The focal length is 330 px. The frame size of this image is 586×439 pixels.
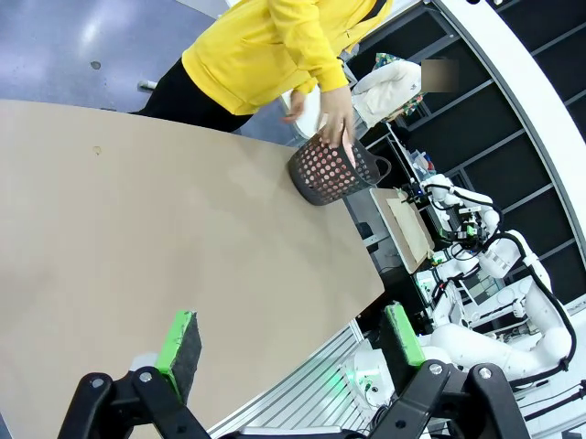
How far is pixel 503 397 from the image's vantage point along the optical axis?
0.082m

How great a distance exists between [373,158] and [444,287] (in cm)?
137.5

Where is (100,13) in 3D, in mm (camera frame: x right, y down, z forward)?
(-1467, -1614, 1863)

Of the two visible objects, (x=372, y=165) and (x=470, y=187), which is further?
(x=470, y=187)

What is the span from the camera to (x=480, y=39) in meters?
3.444

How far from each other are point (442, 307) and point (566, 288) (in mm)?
2858

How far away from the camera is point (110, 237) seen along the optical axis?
0.456 m

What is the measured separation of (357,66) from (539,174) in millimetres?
3003

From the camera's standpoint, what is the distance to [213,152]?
0.760 m

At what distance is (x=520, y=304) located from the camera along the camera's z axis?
2336 mm

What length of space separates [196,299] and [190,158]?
12.27 inches

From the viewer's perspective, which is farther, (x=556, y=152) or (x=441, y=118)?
(x=441, y=118)

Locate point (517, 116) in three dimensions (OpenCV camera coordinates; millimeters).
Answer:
(2864, -1377, 3398)

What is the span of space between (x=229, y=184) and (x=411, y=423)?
0.714m

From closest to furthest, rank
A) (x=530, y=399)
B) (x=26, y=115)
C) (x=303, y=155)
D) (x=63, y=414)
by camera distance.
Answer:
1. (x=63, y=414)
2. (x=26, y=115)
3. (x=303, y=155)
4. (x=530, y=399)

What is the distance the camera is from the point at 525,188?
139.60 inches

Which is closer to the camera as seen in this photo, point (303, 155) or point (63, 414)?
point (63, 414)

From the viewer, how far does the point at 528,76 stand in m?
3.188

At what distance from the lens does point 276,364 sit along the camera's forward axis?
23.84 inches

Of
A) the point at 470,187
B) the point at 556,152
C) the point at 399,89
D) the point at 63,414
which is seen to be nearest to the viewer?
the point at 63,414

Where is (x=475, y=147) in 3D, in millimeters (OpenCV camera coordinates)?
(2429, -1023, 3881)

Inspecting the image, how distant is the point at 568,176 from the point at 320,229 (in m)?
3.993

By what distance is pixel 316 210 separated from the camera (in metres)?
1.038
